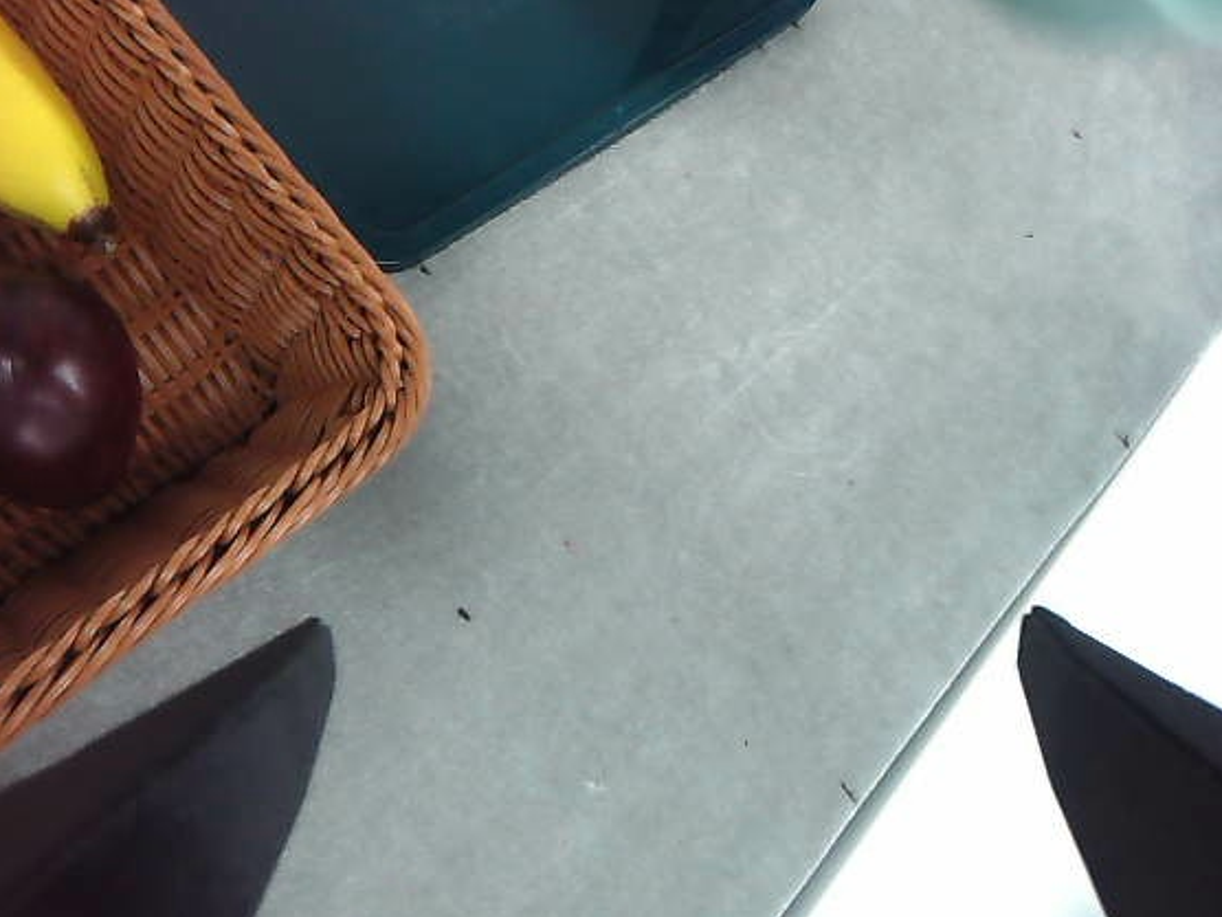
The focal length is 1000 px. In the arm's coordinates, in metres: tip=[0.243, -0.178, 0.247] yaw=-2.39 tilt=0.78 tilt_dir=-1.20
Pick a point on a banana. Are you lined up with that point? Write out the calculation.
Banana: at (16, 124)
Going straight down, the gripper lands at: (445, 721)
Error right in the image ≈ -0.135 m
Error up in the image ≈ 0.151 m
Image right, in the arm's axes = (cos(yaw), sin(yaw)) = (cos(-2.39), sin(-2.39)) = (-0.731, -0.683)
Image up, in the arm's axes = (-sin(yaw), cos(yaw)) = (0.683, -0.731)
Move = error right · image right + error up · image up = -0.135 · (-0.731, -0.683) + 0.151 · (0.683, -0.731) = (0.202, -0.018) m
New position = tip + move = (0.243, -0.178) + (0.202, -0.018) = (0.445, -0.196) m
Length of the move = √(0.202² + (-0.018)²) = 0.203 m
Lined up (within 0.02 m)? 0.203 ≥ 0.02, so no
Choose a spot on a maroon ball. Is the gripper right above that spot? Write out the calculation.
Maroon ball: at (38, 390)
Going straight down, the gripper lands at: (445, 721)
Error right in the image ≈ -0.112 m
Error up in the image ≈ 0.072 m
Image right, in the arm's axes = (cos(yaw), sin(yaw)) = (cos(-2.39), sin(-2.39)) = (-0.731, -0.683)
Image up, in the arm's axes = (-sin(yaw), cos(yaw)) = (0.683, -0.731)
Move = error right · image right + error up · image up = -0.112 · (-0.731, -0.683) + 0.072 · (0.683, -0.731) = (0.131, 0.024) m
New position = tip + move = (0.243, -0.178) + (0.131, 0.024) = (0.374, -0.154) m
Length of the move = √(0.131² + 0.024²) = 0.133 m
Lined up (within 0.02 m)? 0.133 ≥ 0.02, so no
